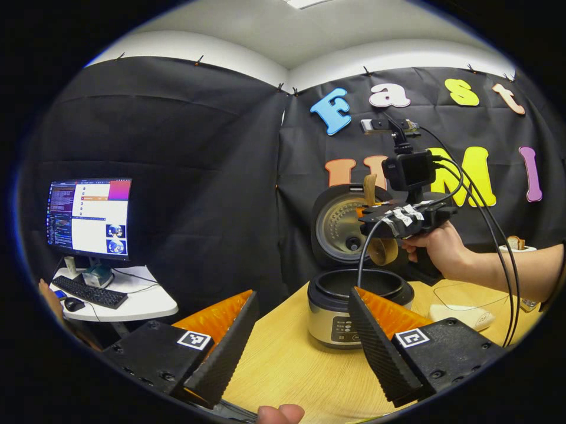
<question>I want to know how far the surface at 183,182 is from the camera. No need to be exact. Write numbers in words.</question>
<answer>seventy-three centimetres</answer>
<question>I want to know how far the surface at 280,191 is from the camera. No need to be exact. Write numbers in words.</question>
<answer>one hundred one centimetres</answer>
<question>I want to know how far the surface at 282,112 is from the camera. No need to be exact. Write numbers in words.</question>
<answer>one hundred ten centimetres</answer>
